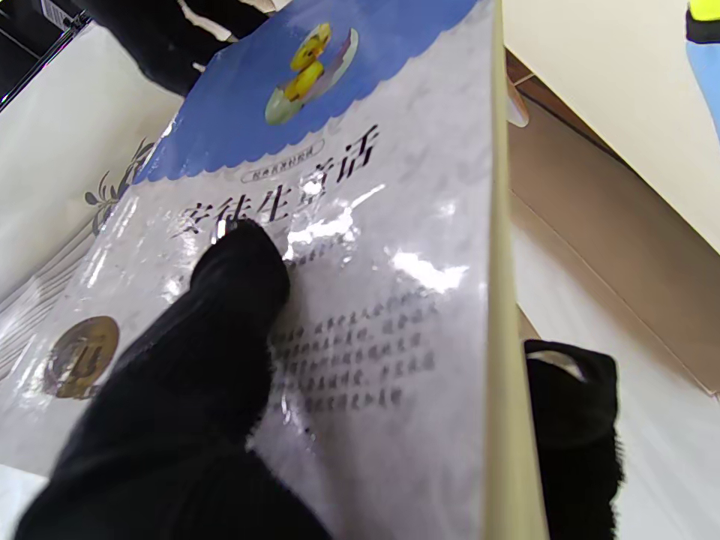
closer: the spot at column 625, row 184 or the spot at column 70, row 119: The spot at column 625, row 184.
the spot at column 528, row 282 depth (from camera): 0.481 m.
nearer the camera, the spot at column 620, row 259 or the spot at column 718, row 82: The spot at column 718, row 82.
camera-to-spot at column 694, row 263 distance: 0.430 m.
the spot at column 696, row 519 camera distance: 0.411 m.
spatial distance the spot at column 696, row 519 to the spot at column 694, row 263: 0.247 m.
